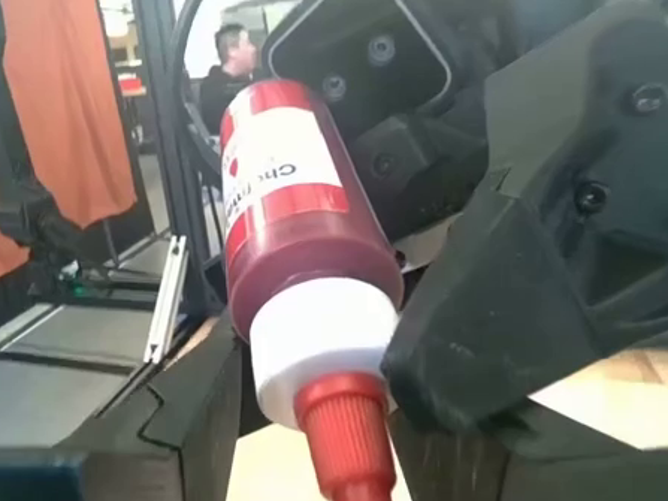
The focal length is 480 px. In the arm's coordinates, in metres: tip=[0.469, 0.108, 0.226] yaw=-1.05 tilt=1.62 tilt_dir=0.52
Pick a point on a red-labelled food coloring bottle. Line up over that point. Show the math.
Red-labelled food coloring bottle: at (314, 281)
Spot straight below the gripper: (320, 350)
Offset right in the picture: about -0.001 m
Offset up in the picture: about -0.008 m (measured in the arm's xy plane; from this camera angle, the point appears above the landing spot)
Picture right, in the arm's axes = (cos(yaw), sin(yaw)) = (cos(-1.05), sin(-1.05)) = (0.498, -0.867)
Picture up, in the arm's axes = (-sin(yaw), cos(yaw)) = (0.867, 0.498)
Move = offset right * picture right + offset up * picture up = -0.001 * (0.498, -0.867) + (-0.008) * (0.867, 0.498) = (-0.007, -0.003) m
Target = tip + move = (0.469, 0.108) + (-0.007, -0.003) = (0.462, 0.105) m
Distance to move = sqrt((-0.007)^2 + (-0.003)^2) = 0.008 m
Lined up already (within 0.02 m)? 0.008 < 0.02, so yes
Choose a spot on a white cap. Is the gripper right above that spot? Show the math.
White cap: at (325, 323)
Spot straight below the gripper: (320, 350)
Offset right in the picture: about 0.000 m
Offset up in the picture: about -0.016 m (measured in the arm's xy plane; from this camera angle, the point appears above the landing spot)
Picture right, in the arm's axes = (cos(yaw), sin(yaw)) = (cos(-1.05), sin(-1.05)) = (0.498, -0.867)
Picture up, in the arm's axes = (-sin(yaw), cos(yaw)) = (0.867, 0.498)
Move = offset right * picture right + offset up * picture up = 0.000 * (0.498, -0.867) + (-0.016) * (0.867, 0.498) = (-0.014, -0.008) m
Target = tip + move = (0.469, 0.108) + (-0.014, -0.008) = (0.455, 0.100) m
Distance to move = sqrt((-0.014)^2 + (-0.008)^2) = 0.016 m
Lined up (within 0.02 m)? 0.016 < 0.02, so yes
